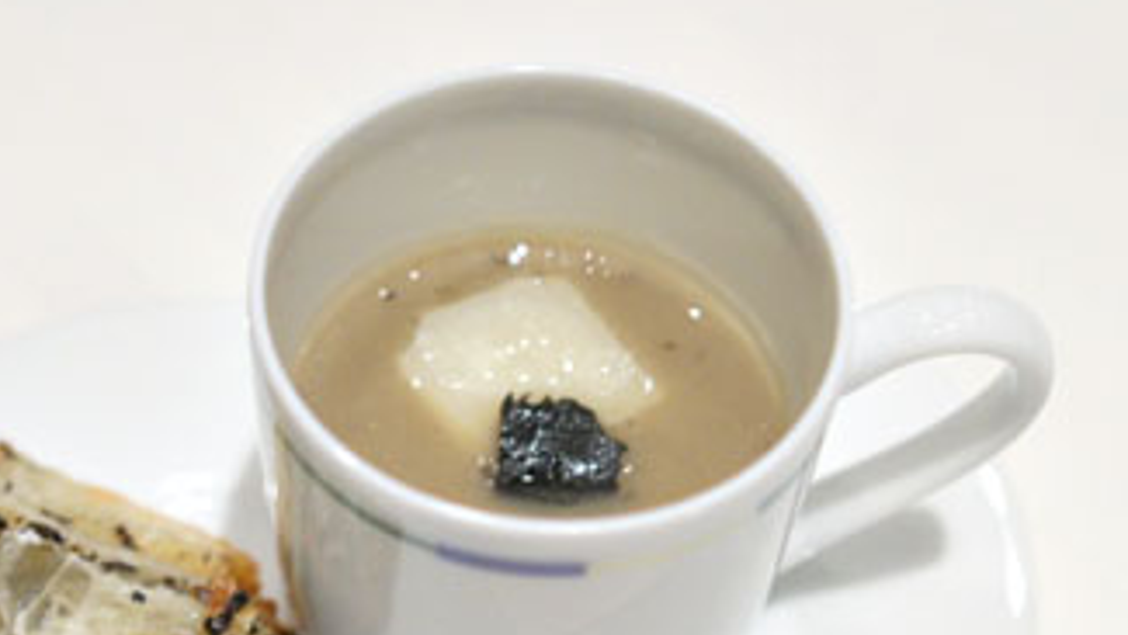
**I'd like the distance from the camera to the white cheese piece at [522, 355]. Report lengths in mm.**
about 350 mm

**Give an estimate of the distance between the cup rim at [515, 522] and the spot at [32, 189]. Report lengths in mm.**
about 170 mm

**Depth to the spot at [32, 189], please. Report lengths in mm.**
about 448 mm

